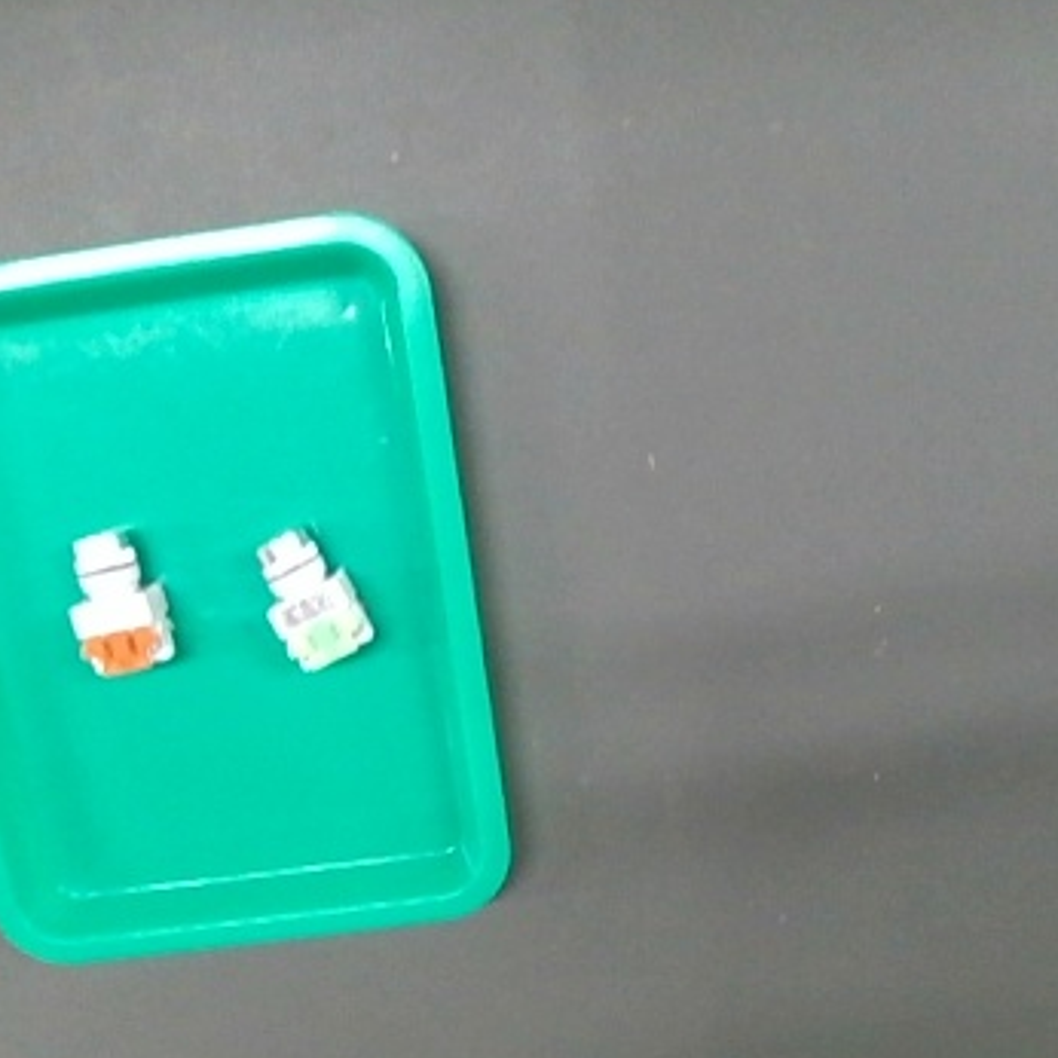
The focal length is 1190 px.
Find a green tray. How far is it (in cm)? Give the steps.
Position in the image: (221, 389)
Endpoints: (123, 245), (225, 944)
Size in the image = √((225 − 123)² + (944 − 245)²) = 706 px
Actual size ≈ 33.2 cm
Distance from the camera = focal length × actual size ÷ size in the image = 1190 × 33.2 ÷ 706 = 56.0 cm
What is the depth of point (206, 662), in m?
0.584
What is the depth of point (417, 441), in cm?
53.3
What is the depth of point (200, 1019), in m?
0.643
